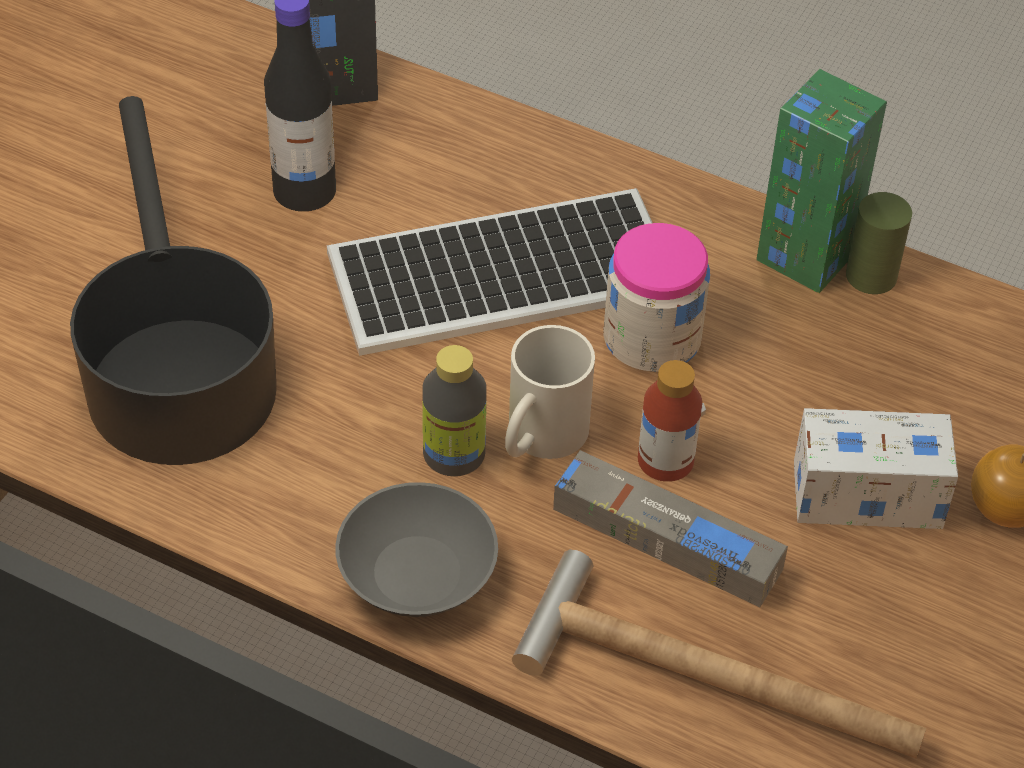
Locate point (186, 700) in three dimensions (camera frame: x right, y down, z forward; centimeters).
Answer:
(-23.2, 22.5, 156.0)

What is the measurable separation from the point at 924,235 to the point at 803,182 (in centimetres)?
123.7

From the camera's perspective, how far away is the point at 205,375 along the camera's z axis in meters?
1.927

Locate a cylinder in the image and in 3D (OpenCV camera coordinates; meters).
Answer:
(878,242), at (0.328, -0.127, 1.963)

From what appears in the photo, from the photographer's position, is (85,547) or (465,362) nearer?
(465,362)

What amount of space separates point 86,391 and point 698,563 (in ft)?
1.759

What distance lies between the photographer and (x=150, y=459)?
186.5 centimetres

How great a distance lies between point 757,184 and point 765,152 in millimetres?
69

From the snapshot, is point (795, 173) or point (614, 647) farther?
point (795, 173)

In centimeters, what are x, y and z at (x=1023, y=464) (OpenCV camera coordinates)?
(42.2, 6.6, 180.7)

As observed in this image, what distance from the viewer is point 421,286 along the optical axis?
198.4 cm

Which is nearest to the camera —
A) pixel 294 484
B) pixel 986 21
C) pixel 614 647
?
pixel 614 647

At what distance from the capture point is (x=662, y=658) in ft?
5.676

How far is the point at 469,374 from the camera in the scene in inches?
70.55

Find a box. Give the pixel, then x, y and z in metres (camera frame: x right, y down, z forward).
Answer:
(670, 528), at (0.130, 0.118, 1.793)

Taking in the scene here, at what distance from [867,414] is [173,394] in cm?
57.5

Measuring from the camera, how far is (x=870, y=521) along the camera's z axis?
6.027 feet

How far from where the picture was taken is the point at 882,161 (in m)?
3.220

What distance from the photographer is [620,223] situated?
2.043m
